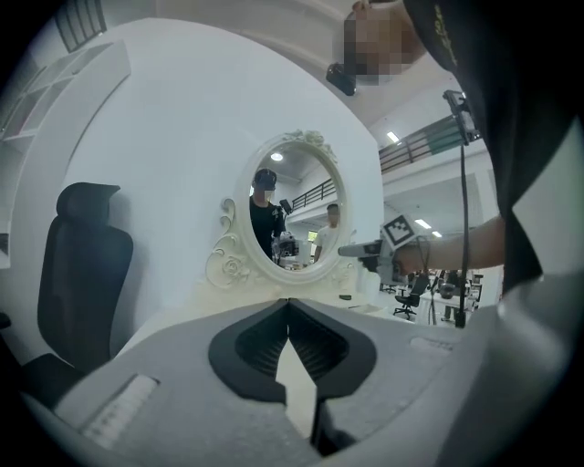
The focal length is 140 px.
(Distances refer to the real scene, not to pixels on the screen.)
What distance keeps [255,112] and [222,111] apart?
0.15 m

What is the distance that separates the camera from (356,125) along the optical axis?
83.9 cm

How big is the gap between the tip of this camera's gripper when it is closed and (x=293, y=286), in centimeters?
42.7

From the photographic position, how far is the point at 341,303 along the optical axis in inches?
19.11

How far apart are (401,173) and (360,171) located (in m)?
2.51

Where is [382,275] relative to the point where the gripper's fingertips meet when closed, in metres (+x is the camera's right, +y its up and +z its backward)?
(0.214, -0.049, -0.179)

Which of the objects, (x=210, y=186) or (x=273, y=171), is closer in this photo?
(x=210, y=186)

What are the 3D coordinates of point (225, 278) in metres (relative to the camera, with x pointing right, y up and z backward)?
(-0.215, -0.153, -0.419)

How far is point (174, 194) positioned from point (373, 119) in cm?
518.3

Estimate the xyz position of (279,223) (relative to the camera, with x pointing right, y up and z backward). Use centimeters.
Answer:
(-4.5, 3.5, -55.2)

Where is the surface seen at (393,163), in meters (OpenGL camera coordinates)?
(2.354, 1.579, -2.525)

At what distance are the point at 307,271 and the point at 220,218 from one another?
0.38 meters

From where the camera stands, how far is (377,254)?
293 millimetres

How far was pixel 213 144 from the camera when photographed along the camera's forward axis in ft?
1.40

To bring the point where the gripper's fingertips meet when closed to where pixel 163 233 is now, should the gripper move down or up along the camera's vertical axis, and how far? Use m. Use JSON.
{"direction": "up", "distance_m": 0.049}

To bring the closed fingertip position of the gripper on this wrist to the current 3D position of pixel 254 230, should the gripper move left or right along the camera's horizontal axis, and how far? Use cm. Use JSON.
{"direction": "left", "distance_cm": 14.0}

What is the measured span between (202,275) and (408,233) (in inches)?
22.89

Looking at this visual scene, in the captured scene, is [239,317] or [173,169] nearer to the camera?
[239,317]

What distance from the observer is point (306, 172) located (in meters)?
0.63

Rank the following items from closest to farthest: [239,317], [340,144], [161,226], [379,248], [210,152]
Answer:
[239,317] → [379,248] → [161,226] → [210,152] → [340,144]

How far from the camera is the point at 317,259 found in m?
0.61

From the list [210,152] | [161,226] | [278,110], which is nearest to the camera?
[161,226]

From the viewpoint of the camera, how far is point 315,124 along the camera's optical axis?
2.057 feet

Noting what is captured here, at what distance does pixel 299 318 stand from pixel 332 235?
0.61 metres

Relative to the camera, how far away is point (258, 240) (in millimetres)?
495

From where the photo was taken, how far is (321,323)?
0.225ft
